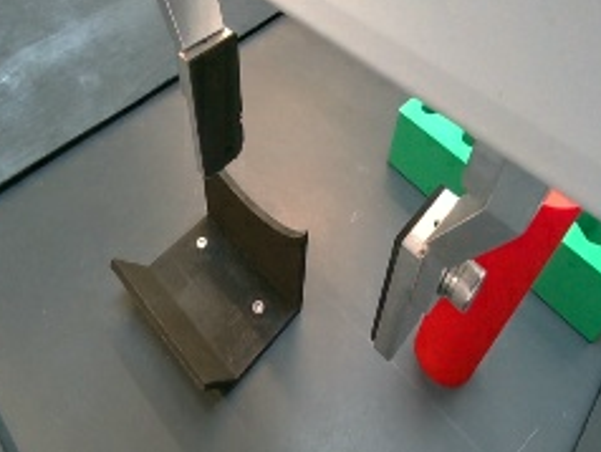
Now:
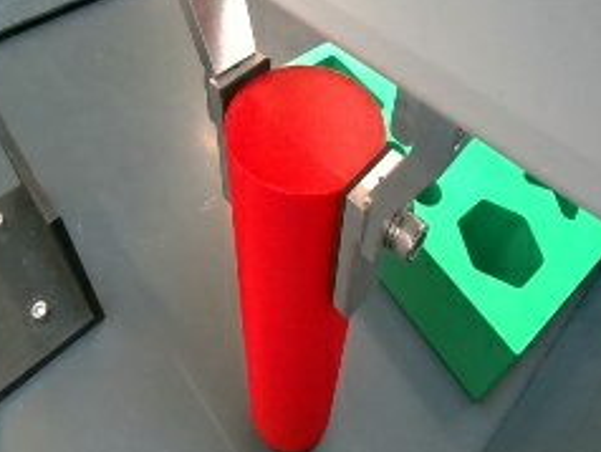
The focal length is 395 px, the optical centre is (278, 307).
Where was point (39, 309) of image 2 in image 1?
[257, 306]
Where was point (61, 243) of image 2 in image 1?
[302, 251]
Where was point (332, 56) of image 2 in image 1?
hidden
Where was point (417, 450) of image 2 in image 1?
[556, 380]
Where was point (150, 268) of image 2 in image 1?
[324, 269]
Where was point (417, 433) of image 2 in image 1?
[553, 368]
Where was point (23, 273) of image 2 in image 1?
[233, 282]
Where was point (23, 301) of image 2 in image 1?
[241, 303]
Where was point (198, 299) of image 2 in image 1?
[367, 288]
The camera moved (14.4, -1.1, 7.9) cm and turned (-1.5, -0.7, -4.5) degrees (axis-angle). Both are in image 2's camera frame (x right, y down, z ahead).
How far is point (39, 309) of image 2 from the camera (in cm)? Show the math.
Match in image 1: (257, 306)
Lens distortion: small
With the camera's turn undone = (257, 306) rotated by (1.5, 0.7, 4.5) degrees = (262, 294)
Shift in x = 262 − 39 = 223 px
Pixels from centre = 262 − 278 = -16 px
Depth = (focal length × move right − pixels from centre × move ahead) / shift = (395 × 14.4 − (-16) × 7.9) / 223 = (5688 − (-126.4)) / 223 = 5814.4 / 223 = 26.1 cm
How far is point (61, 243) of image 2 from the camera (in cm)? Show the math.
Match in image 1: (302, 251)
Lens distortion: small, but non-square pixels can throw off triangulation
Depth ≈ 21.5 cm
